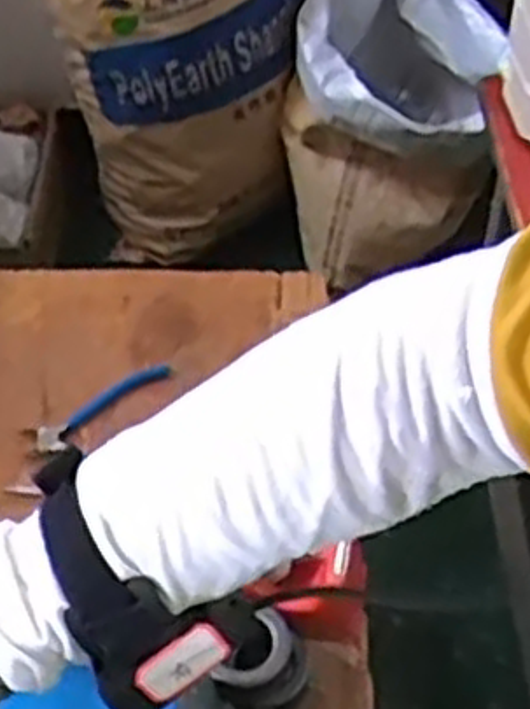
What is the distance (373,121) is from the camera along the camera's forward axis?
165.6 cm

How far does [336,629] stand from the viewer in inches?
33.92

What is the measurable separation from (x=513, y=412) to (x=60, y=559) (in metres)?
0.171

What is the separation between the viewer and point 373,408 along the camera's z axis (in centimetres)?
37.3

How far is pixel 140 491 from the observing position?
1.290 feet

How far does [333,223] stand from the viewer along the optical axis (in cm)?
178.4

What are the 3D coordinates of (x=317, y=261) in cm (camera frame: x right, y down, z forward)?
(8.5, -14.9, 185.9)

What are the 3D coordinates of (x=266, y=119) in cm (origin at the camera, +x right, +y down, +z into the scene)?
(0.2, -35.1, 173.4)

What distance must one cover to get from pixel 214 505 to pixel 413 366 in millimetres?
85

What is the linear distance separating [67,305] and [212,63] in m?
0.693

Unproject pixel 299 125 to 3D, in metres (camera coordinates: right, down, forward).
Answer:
(0.053, -0.348, 1.760)

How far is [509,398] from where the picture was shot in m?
0.346

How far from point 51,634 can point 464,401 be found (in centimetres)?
17.0

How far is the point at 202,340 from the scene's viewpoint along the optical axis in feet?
3.414

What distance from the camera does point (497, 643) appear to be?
154.8 centimetres

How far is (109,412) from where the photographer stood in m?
1.026

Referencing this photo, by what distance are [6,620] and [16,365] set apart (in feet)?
2.217

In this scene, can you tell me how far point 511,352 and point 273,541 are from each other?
11.4 cm
